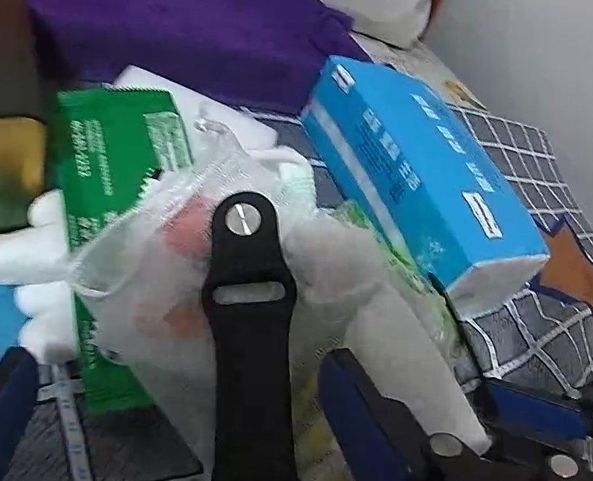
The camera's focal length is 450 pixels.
point column 523, row 34 camera range - 61.3 cm.
measured depth of point column 364, row 156 - 24.6 cm.
lens-to-point column 494, row 246 distance - 19.8 cm.
depth at point column 3, row 34 - 13.6 cm.
point column 535, row 185 to point column 3, row 34 straight line - 49.3 cm.
point column 535, row 185 z-depth - 44.9 cm.
